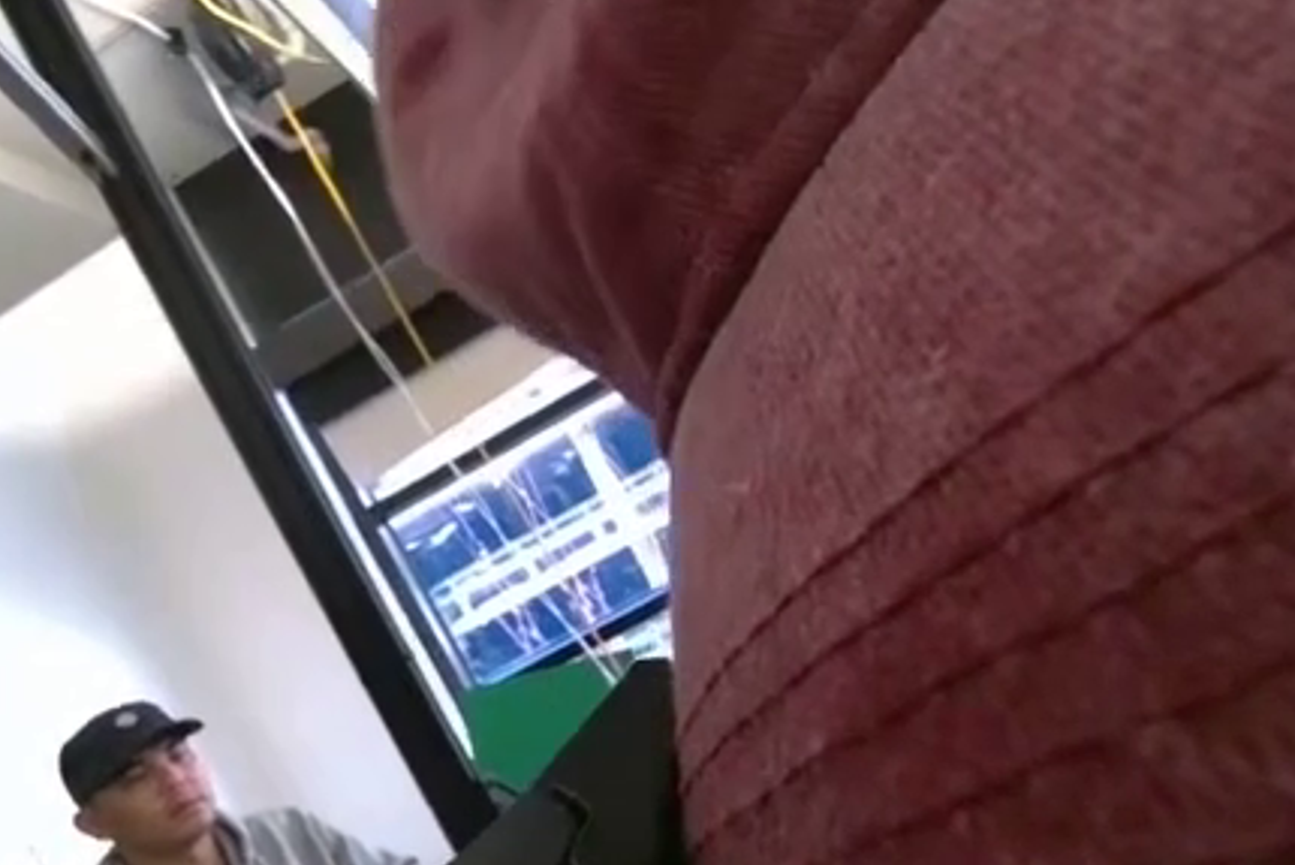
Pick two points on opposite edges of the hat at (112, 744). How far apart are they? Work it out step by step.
Real size ≈ 16.6 cm
Edges: (62, 777), (163, 712)
Size in the image = √((163 − 62)² + (777 − 712)²) = 120 px
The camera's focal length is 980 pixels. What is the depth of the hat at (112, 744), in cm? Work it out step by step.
Distance = focal length × real size ÷ size in the image = 980 × 16.6 ÷ 120 = 135.6 cm
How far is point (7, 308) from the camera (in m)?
3.768
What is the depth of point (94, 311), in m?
3.570
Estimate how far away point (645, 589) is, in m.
3.623
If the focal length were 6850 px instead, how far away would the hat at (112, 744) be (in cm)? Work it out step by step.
Distance = focal length × real size ÷ size in the image = 6850 × 16.6 ÷ 120 = 947.6 cm
